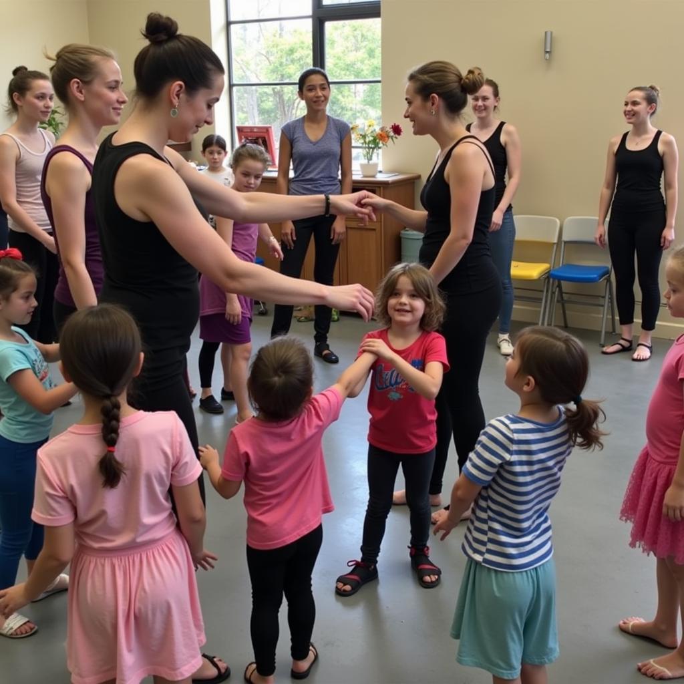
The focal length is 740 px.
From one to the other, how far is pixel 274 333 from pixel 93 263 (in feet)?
6.24

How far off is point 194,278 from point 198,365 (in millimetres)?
2730

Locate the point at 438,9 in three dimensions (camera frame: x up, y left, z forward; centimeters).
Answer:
(235, -68, 523)

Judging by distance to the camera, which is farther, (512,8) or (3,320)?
(512,8)

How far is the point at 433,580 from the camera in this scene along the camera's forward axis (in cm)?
233

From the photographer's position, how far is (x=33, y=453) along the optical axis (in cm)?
208

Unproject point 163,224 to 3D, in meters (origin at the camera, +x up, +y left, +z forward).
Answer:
(0.26, 0.39, 1.61)

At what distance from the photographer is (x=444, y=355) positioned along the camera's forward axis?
210 centimetres

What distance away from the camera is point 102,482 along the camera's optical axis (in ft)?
4.62

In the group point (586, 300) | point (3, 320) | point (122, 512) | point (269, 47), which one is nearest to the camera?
point (122, 512)

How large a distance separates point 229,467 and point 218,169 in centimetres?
288

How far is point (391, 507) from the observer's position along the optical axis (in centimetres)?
254

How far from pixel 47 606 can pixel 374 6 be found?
5080 mm

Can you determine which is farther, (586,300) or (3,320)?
(586,300)

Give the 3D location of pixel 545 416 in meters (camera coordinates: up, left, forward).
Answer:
(-0.16, -0.44, 1.59)

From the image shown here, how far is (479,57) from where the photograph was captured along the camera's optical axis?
5.15m

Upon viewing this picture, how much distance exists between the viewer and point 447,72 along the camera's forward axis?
7.80ft

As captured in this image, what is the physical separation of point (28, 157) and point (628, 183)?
340 centimetres

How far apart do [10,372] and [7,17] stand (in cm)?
547

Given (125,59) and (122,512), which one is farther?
(125,59)

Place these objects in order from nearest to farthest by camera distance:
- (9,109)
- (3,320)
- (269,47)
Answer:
(3,320) → (9,109) → (269,47)

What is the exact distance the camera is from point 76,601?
148 cm

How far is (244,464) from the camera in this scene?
164 cm
